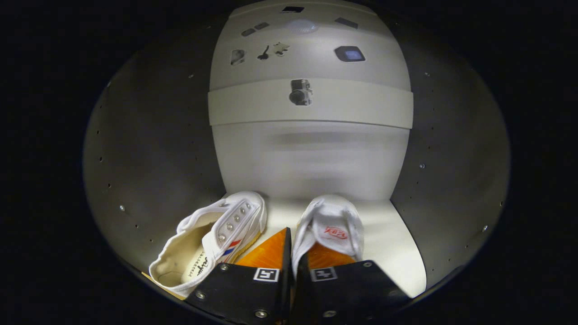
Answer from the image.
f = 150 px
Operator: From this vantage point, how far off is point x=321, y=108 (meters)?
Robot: 0.184
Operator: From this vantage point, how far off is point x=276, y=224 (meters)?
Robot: 0.213
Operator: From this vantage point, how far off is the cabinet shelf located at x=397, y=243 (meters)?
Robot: 0.143
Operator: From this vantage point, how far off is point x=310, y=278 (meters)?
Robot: 0.057
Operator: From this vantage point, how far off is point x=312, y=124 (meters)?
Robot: 0.196
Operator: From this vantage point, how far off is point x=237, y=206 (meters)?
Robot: 0.158
